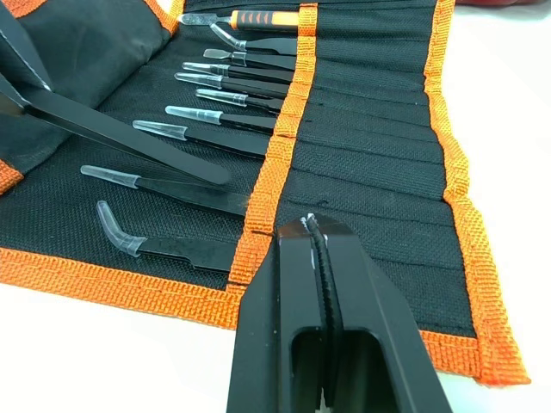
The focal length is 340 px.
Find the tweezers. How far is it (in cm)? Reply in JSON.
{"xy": [201, 197], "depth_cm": 11.6}
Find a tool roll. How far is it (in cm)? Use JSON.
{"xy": [364, 154], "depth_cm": 13.4}
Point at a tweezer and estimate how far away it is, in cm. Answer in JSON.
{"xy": [213, 255], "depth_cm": 10.3}
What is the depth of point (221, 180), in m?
0.12
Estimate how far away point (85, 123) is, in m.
0.11
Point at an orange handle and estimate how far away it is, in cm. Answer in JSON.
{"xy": [244, 19], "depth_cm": 19.0}
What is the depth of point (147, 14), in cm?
18.6
